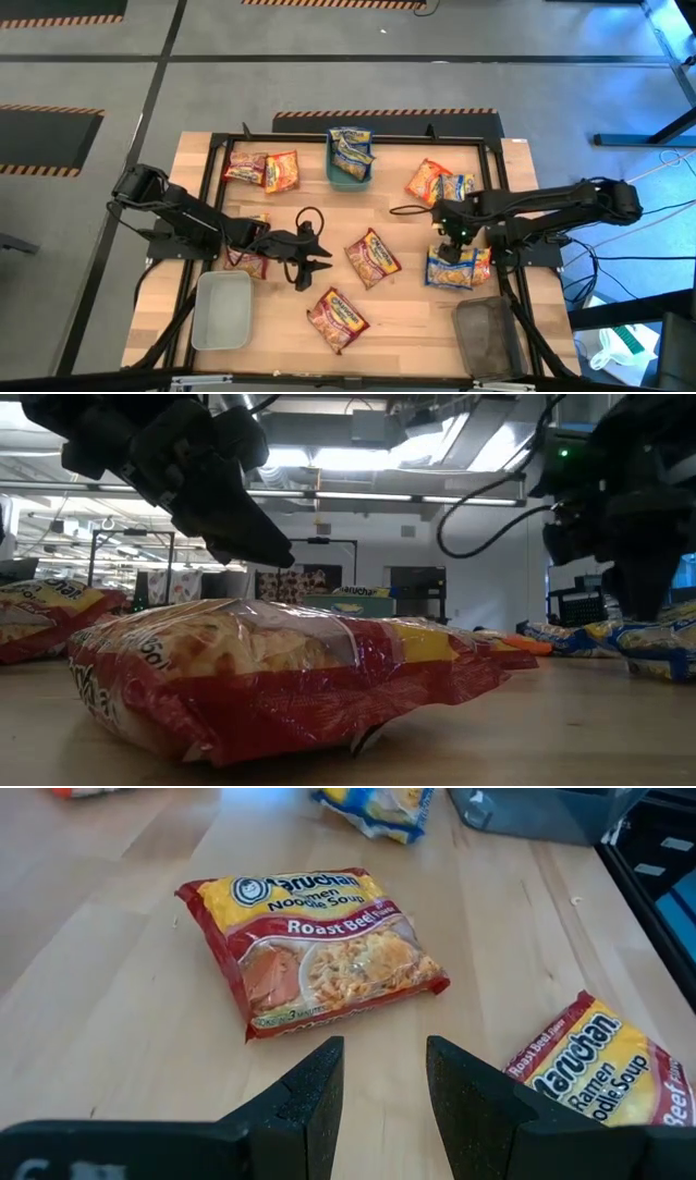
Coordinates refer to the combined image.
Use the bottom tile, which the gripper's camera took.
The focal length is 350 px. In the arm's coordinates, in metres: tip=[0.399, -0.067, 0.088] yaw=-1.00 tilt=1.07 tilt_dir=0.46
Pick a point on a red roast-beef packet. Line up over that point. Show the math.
Red roast-beef packet: at (315, 952)
Where the gripper would land: (336, 1142)
Error right in the image ≈ -0.023 m
Error up in the image ≈ 0.087 m
Image right, in the arm's axes = (cos(yaw), sin(yaw)) = (cos(-1.00), sin(-1.00)) = (0.540, -0.841)
Image up, in the arm's axes = (-sin(yaw), cos(yaw)) = (0.841, 0.540)
Move = error right × image right + error up × image up = -0.023 × (0.540, -0.841) + 0.087 × (0.841, 0.540) = (0.061, 0.066) m
Goal = tip + move = (0.399, -0.067) + (0.061, 0.066) = (0.460, -0.001) m
Distance to move = √(0.061² + 0.066²) = 0.090 m
Lined up before the move (within 0.02 m)? 0.090 ≥ 0.02, so no
